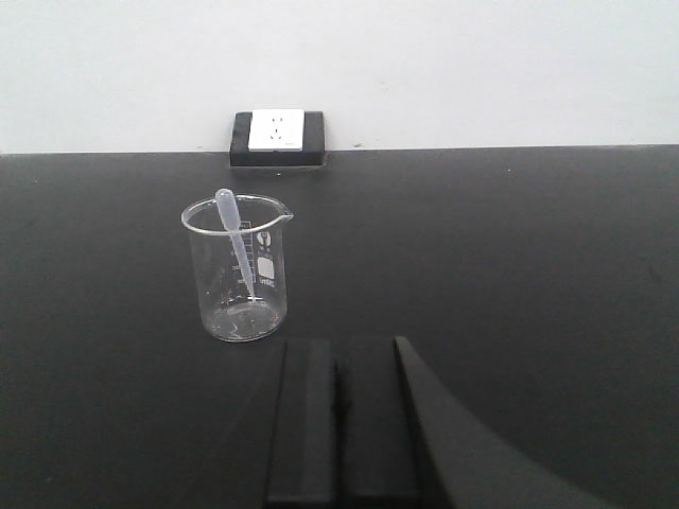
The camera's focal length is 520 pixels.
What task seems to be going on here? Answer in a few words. Probably picking up the dropper or beaker
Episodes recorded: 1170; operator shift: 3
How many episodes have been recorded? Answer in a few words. 1170 episodes
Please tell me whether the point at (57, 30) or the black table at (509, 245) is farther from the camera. The point at (57, 30).
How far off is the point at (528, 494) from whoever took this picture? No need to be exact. 6 cm.
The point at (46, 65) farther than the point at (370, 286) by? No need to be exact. 37 cm.
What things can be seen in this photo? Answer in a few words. Beaker, dropper, power socket, black table, gripper
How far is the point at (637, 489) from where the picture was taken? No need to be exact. 29 cm.
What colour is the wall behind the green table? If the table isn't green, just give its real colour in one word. Black
